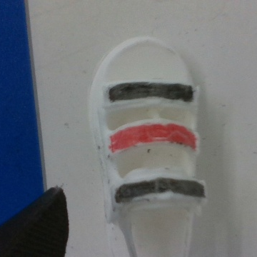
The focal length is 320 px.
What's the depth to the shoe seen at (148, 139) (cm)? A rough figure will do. about 15 centimeters
